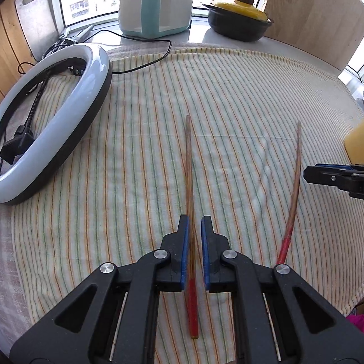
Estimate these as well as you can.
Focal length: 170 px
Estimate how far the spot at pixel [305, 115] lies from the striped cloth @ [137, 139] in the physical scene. 25.7 centimetres
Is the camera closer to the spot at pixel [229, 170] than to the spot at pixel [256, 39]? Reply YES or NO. YES
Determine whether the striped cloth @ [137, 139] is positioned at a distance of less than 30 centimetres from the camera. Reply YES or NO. YES
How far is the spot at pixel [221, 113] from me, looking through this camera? 18.9 centimetres
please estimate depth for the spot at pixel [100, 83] 13.8 centimetres
